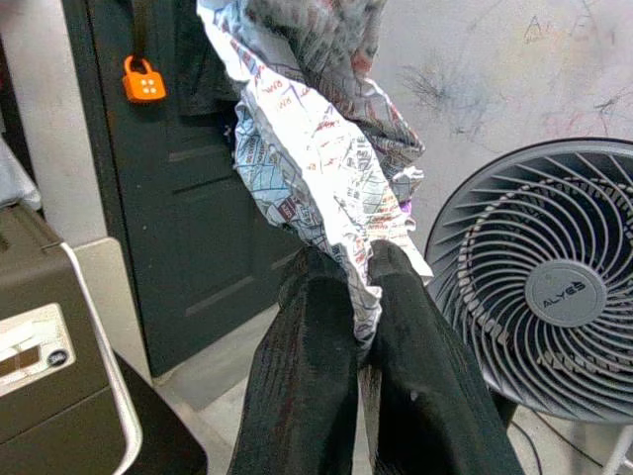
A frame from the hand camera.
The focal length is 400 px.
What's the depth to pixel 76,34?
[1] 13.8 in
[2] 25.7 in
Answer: 2
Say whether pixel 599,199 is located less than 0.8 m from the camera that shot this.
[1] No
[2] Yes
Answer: 2
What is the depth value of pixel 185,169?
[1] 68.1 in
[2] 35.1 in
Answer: 2
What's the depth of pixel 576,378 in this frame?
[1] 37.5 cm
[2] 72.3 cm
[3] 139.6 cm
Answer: 1
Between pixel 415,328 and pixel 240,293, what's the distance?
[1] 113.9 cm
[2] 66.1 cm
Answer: 1
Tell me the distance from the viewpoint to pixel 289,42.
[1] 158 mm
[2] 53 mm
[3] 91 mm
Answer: 3
